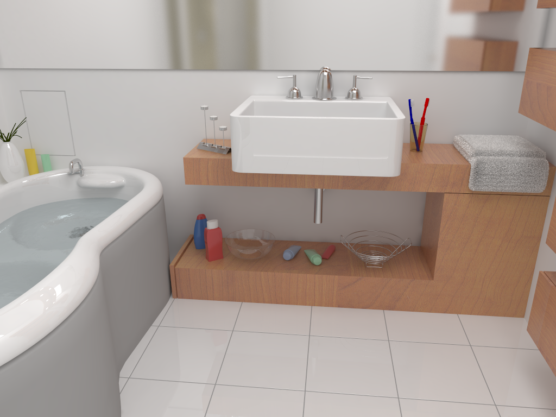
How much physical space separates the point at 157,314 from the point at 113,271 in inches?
19.7

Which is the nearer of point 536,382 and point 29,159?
point 536,382

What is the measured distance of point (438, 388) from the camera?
5.78 feet

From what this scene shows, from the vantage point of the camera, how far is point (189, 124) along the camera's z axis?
94.0 inches

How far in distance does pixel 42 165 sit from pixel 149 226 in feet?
3.02

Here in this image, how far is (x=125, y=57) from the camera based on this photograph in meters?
2.29

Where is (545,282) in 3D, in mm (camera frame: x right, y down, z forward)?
(899, 249, 1615)

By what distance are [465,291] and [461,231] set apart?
30 cm

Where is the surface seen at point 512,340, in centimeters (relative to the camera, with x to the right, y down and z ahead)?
(99, 55, 202)

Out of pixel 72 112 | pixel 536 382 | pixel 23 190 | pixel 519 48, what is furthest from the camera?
pixel 72 112

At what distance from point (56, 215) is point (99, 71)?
2.38 feet

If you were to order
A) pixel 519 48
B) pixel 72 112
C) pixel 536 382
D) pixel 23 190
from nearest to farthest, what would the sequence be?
pixel 536 382, pixel 519 48, pixel 23 190, pixel 72 112

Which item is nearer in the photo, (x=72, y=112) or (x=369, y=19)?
(x=369, y=19)

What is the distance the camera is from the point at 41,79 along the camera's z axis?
93.9 inches

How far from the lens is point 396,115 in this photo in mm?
1802

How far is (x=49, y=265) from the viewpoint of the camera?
5.72ft

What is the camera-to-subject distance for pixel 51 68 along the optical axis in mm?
2352

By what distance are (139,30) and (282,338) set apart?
1.55m

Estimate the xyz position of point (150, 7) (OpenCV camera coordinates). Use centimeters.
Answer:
(-58, -92, 220)

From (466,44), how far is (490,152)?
0.52 meters

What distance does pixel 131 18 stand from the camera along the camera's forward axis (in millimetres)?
2225

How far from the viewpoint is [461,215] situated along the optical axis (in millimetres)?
2034

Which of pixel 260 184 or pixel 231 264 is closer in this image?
pixel 260 184
